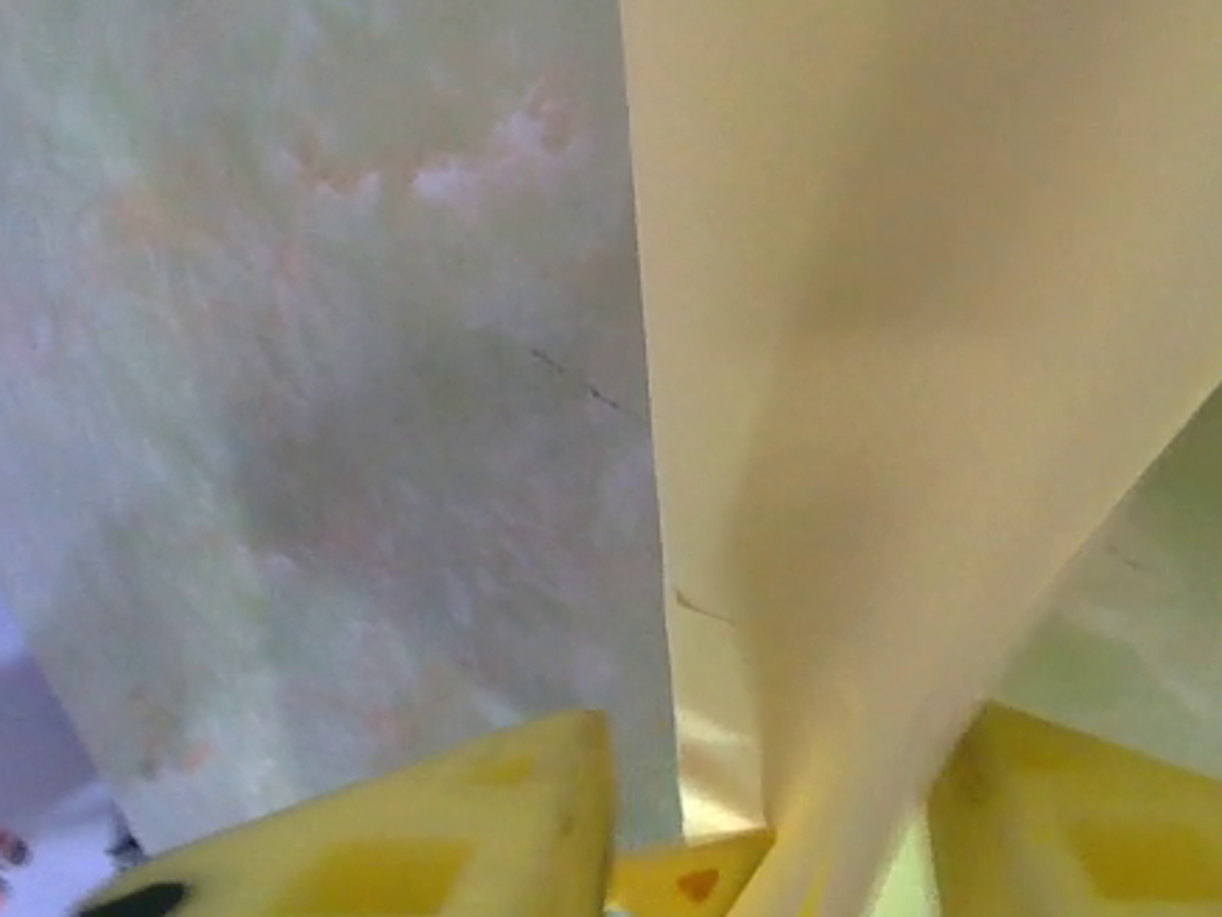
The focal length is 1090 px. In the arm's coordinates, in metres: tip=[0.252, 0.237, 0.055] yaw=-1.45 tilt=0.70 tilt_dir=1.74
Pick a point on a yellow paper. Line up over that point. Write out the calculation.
Yellow paper: pixel (985, 188)
Spot straight below the gripper: (1005, 526)
Gap right in the image ≈ -0.005 m
Gap up in the image ≈ 0.038 m
Image right, in the arm's axes = (cos(yaw), sin(yaw)) = (cos(-1.45), sin(-1.45)) = (0.121, -0.993)
Image up, in the arm's axes = (-sin(yaw), cos(yaw)) = (0.993, 0.121)
Move = gap right * image right + gap up * image up = -0.005 * (0.121, -0.993) + 0.038 * (0.993, 0.121) = (0.037, 0.010) m
Target = tip + move = (0.252, 0.237) + (0.037, 0.010) = (0.289, 0.247) m
Distance to move = sqrt(0.037^2 + 0.010^2) = 0.038 m
Already lined up (within 0.02 m)? 0.038 >= 0.02, so no
